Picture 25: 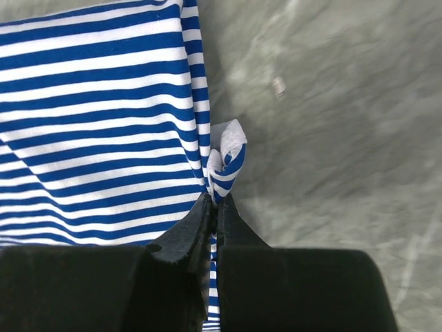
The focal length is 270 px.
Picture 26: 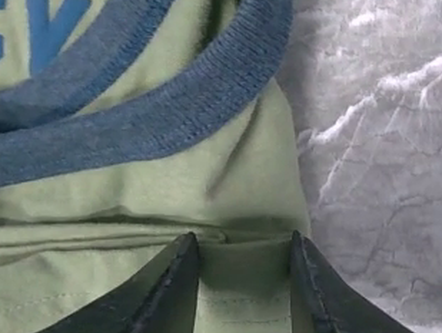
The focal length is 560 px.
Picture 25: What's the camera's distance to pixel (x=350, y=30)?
about 0.110 metres
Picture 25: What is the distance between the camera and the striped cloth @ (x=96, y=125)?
about 0.135 metres
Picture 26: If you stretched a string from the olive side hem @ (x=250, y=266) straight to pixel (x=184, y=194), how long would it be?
about 0.025 metres
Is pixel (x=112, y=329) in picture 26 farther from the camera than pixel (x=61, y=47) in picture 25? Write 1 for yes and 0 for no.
0
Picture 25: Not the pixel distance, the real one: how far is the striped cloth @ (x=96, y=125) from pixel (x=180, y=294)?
about 0.108 metres
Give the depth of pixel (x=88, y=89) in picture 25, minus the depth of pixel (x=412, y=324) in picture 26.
-0.023 metres
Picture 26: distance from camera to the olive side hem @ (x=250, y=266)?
about 0.146 metres
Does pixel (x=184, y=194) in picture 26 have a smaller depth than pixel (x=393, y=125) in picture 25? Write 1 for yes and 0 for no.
0
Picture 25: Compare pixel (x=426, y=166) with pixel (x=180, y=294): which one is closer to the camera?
pixel (x=180, y=294)
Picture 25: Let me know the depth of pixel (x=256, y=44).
about 0.119 metres
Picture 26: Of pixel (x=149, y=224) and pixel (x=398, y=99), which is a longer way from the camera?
pixel (x=149, y=224)
